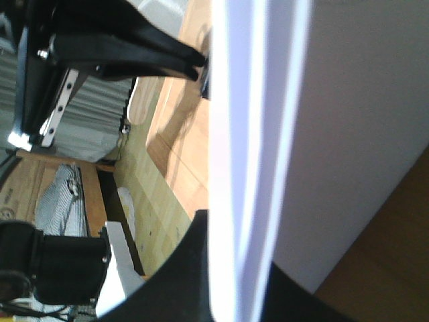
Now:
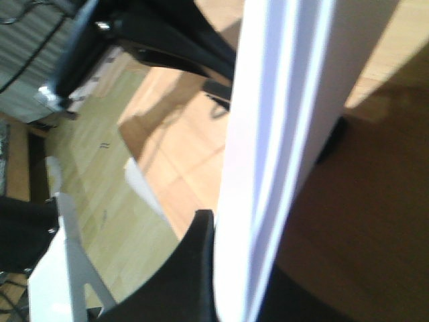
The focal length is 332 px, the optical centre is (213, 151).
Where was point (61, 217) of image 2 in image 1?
[111, 245]
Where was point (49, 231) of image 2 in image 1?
[102, 260]
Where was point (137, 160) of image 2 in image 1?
[164, 177]
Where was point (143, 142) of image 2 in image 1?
[167, 157]
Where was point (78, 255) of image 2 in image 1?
[134, 280]
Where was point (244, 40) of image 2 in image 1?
moved
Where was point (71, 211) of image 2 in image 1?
[121, 239]
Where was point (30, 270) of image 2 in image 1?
[95, 300]
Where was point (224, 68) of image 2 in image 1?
[174, 64]
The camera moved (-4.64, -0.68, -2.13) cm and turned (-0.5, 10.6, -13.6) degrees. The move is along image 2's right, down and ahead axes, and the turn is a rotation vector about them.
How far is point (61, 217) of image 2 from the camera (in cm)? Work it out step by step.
Same point in image 1: (111, 245)
Lens distortion: small
With the camera's turn undone = (111, 245) rotated by (0.5, -10.6, 13.6) degrees = (18, 213)
Shift in x = 18 - 61 = -43 px
Pixels from centre = 18 - 213 = -195 px
Depth = (focal length · move right - pixels from centre · move ahead) / shift = (332 · (-4.64) - (-195) · (-2.13)) / (-43) = (-1540.48 - 415.35) / (-43) = -1955.83 / (-43) = 45.5 cm
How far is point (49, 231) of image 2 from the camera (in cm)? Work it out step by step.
Same point in image 1: (102, 260)
Lens distortion: small
With the camera's turn undone = (102, 260) rotated by (0.5, -10.6, 13.6) degrees = (4, 227)
Shift in x = 4 - 49 = -45 px
Pixels from centre = 4 - 213 = -209 px
Depth = (focal length · move right - pixels from centre · move ahead) / shift = (332 · (-4.64) - (-209) · (-2.13)) / (-45) = (-1540.48 - 445.17) / (-45) = -1985.65 / (-45) = 44.1 cm
